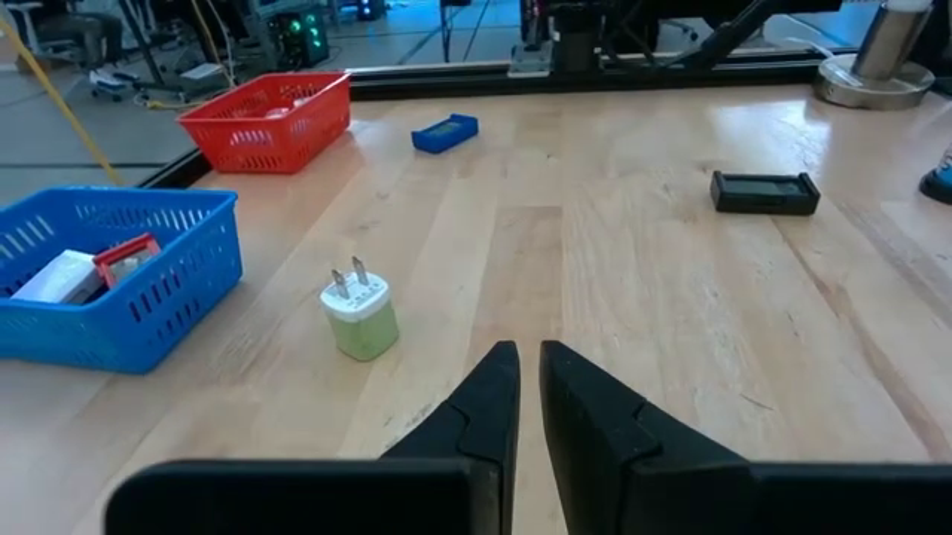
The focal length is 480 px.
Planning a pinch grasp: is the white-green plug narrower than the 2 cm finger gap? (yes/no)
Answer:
no
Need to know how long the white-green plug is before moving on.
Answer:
4.6 cm
